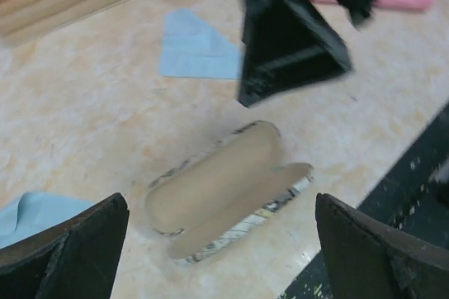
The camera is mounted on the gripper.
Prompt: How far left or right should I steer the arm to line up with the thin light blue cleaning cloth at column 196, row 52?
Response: 3.6 cm to the left

